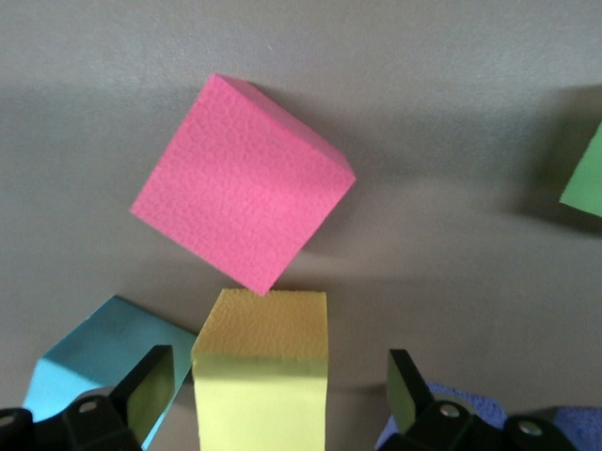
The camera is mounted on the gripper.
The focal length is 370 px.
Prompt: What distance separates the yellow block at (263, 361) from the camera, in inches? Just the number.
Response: 6.1

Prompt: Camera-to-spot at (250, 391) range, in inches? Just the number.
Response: 6.2

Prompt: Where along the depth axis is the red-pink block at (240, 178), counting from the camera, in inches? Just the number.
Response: 5.0

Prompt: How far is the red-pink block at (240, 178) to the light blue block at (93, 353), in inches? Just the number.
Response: 4.9

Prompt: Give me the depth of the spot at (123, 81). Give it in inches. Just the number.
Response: 6.9

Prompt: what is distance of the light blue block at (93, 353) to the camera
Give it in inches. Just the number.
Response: 7.1

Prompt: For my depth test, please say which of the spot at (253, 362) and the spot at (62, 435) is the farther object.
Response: spot at (253, 362)

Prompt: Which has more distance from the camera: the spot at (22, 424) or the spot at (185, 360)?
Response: spot at (185, 360)

